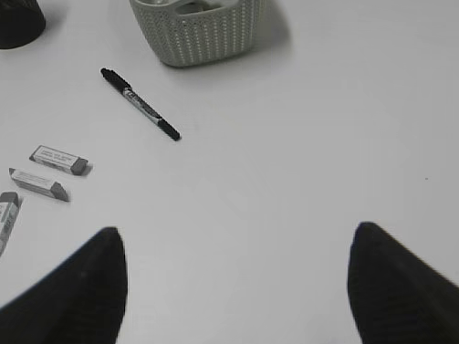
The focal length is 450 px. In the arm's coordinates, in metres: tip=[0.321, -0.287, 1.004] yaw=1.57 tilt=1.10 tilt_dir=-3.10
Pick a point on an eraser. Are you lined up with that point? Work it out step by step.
Eraser: at (68, 163)
Where the gripper would land if lowered vertically: below the picture
Offset right in the picture ≈ -0.175 m
Offset up in the picture ≈ 0.215 m
Picture right, in the arm's axes = (cos(yaw), sin(yaw)) = (cos(1.57), sin(1.57)) = (0.001, 1.000)
Picture up, in the arm's axes = (-sin(yaw), cos(yaw)) = (-1.000, 0.001)
Move = offset right · picture right + offset up · picture up = -0.175 · (0.001, 1.000) + 0.215 · (-1.000, 0.001) = (-0.215, -0.175) m
Target = tip + move = (0.321, -0.287) + (-0.215, -0.175) = (0.106, -0.462) m
Distance to move = √((-0.215)² + (-0.175)²) = 0.277 m
Lined up (within 0.02 m)? 0.277 ≥ 0.02, so no
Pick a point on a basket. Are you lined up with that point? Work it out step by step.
Basket: at (192, 25)
Where the gripper would land if lowered vertically: below the picture
Offset right in the picture ≈ -0.057 m
Offset up in the picture ≈ 0.361 m
Picture right, in the arm's axes = (cos(yaw), sin(yaw)) = (cos(1.57), sin(1.57)) = (0.001, 1.000)
Picture up, in the arm's axes = (-sin(yaw), cos(yaw)) = (-1.000, 0.001)
Move = offset right · picture right + offset up · picture up = -0.057 · (0.001, 1.000) + 0.361 · (-1.000, 0.001) = (-0.361, -0.057) m
Target = tip + move = (0.321, -0.287) + (-0.361, -0.057) = (-0.040, -0.344) m
Distance to move = √((-0.361)² + (-0.057)²) = 0.365 m
Lined up (within 0.02 m)? 0.365 ≥ 0.02, so no
